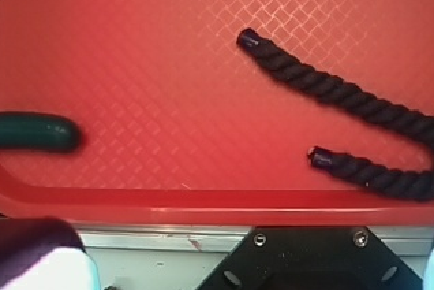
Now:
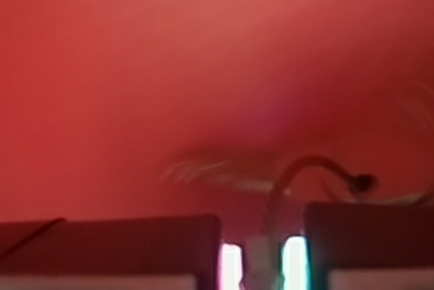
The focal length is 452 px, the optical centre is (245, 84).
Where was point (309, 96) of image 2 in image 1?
[429, 8]
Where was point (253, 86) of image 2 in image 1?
out of view
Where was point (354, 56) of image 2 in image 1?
out of view
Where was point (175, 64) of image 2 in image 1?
out of view
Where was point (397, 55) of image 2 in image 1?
out of view
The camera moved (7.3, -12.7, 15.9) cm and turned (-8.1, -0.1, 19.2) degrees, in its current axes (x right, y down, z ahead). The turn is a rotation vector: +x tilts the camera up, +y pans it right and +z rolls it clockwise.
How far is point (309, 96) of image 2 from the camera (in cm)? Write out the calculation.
Same point in image 1: (429, 8)
Lens distortion: small
With the camera's turn undone = (429, 8) rotated by (8.1, 0.1, -19.2) degrees = (390, -119)
Shift in y = -119 − 96 = -215 px
Pixels from centre = -119 − 84 = -203 px
Depth = (focal length × move down − pixels from centre × move ahead) ÷ shift = (452 × (-12.7) − (-203) × 15.9) ÷ (-215) = (-5740.4 − (-3227.7)) ÷ (-215) = -2512.7 ÷ (-215) = 11.7 cm
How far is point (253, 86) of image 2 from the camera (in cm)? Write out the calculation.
Same point in image 1: out of view, so can't triangulate
Depth by eye ≈ 11.6 cm
